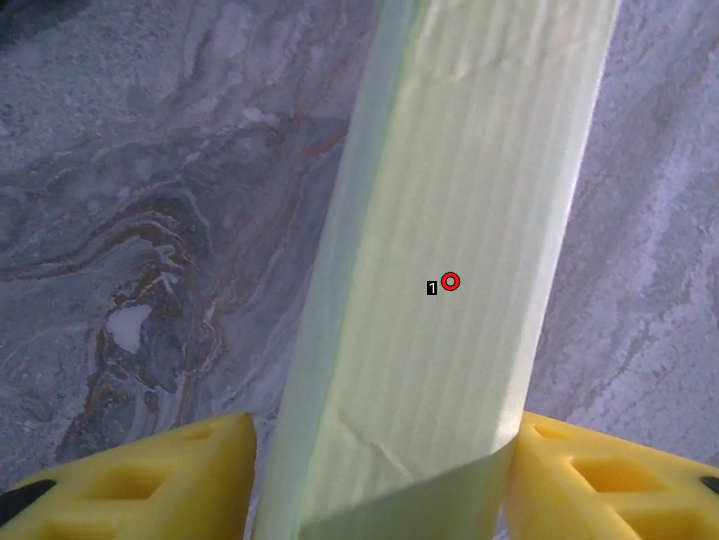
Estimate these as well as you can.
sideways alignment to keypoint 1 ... Right: 0.5 inches
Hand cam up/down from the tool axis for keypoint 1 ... Up
